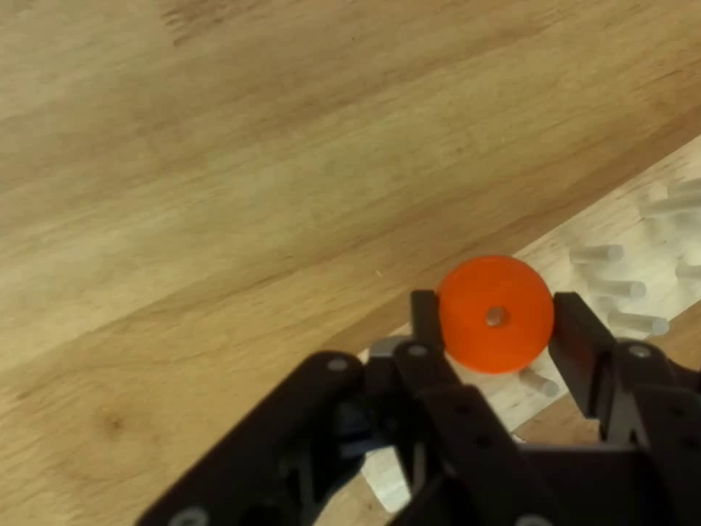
Depth comparison of the wooden stand at (658,241) and the orange disc at (468,343): the farther is the wooden stand.
The camera sees pixel (317,148) at a depth of 7.8 in.
Relative to the camera, pixel (139,140) sits at a depth of 7.6 in.
The distance from the camera to pixel (243,283) comes out to 7.7 in.
The estimated distance from pixel (590,185) to the orange disc at (468,343) is 3.6 in.
